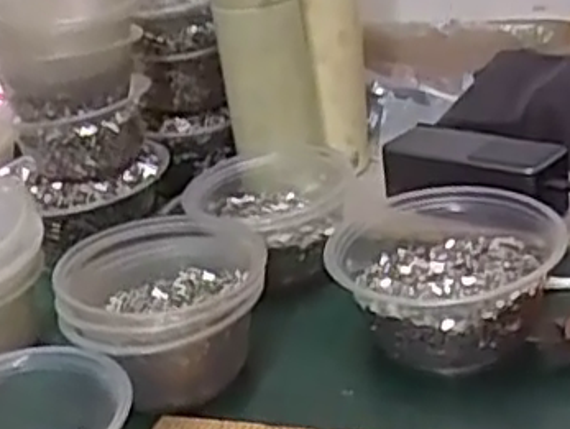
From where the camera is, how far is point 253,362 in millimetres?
580

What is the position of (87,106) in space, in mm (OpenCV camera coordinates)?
(-136, -75, 666)

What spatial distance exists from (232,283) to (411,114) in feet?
1.054

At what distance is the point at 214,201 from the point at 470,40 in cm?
29.5

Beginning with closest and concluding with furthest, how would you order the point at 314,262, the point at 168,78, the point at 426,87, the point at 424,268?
the point at 424,268 < the point at 314,262 < the point at 168,78 < the point at 426,87

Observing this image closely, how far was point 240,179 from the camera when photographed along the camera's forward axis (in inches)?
27.51

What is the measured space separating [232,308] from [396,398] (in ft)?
0.355

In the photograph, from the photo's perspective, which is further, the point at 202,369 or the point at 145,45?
the point at 145,45

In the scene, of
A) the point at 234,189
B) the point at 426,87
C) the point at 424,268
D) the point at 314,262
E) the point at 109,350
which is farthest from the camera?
the point at 426,87

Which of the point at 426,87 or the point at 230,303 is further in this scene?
the point at 426,87

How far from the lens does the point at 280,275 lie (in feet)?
2.093

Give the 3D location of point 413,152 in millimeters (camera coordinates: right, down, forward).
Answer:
(93, -45, 687)

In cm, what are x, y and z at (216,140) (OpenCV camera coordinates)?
(-5.6, -6.0, 77.3)

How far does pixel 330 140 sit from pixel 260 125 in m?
0.089

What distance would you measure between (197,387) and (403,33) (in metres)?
0.417

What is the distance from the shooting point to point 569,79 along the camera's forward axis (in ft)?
2.297

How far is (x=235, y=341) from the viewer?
533mm

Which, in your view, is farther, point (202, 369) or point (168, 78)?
point (168, 78)

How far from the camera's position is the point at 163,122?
2.532ft

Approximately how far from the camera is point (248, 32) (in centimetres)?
67.6

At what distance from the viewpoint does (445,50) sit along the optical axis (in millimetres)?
837

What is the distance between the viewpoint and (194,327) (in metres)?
0.510

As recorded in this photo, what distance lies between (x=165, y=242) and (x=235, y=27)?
0.594 feet
